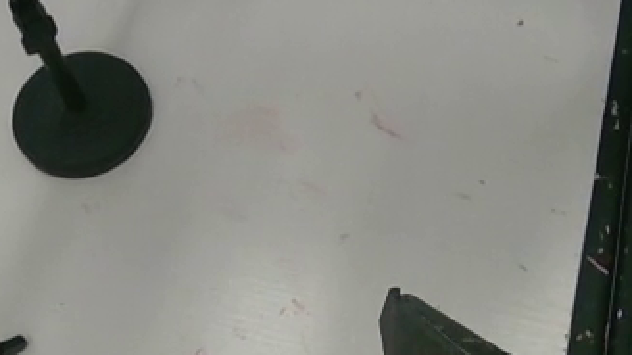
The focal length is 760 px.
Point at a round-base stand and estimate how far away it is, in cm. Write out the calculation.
Location: (72, 144)
Endpoints: (14, 115), (150, 115)
Apparent span = 150 − 14 = 136 px
Physical span ≈ 11.2 cm
Distance from the camera = focal length × physical span ÷ apparent span = 760 × 11.2 ÷ 136 = 62.6 cm
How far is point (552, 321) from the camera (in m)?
0.51
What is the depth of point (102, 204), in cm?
58.7
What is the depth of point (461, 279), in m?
0.53
